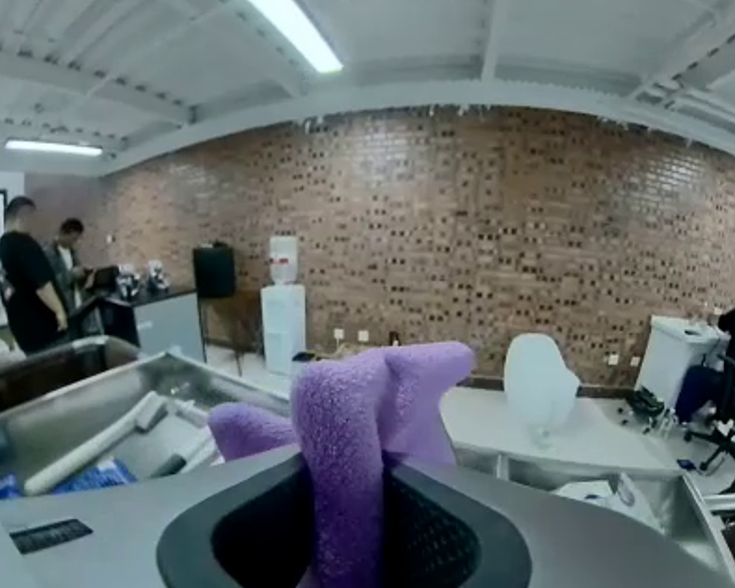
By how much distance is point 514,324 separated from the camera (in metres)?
3.035

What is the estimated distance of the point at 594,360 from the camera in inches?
115.44

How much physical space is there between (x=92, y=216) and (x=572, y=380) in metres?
9.028

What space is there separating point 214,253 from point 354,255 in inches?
70.42

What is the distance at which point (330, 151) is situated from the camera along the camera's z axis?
3182mm

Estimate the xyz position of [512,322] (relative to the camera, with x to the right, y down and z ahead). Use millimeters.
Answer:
(1653, 313, 3036)

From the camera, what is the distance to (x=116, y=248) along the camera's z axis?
4579mm

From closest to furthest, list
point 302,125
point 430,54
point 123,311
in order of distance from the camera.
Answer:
1. point 123,311
2. point 430,54
3. point 302,125

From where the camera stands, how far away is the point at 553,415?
2262mm

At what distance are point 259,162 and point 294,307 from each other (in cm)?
203.6

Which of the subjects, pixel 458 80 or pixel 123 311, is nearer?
pixel 123 311

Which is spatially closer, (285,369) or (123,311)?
(123,311)

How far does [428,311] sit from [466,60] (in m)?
2.878

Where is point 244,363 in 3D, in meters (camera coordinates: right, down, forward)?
(-1.658, 0.943, 3.512)

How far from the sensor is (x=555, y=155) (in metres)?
2.611

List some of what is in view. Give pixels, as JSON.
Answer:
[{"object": "cloth", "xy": [356, 421]}, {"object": "cart", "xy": [36, 414]}]

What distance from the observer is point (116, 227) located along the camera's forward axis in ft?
14.737

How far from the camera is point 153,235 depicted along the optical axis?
421.2cm
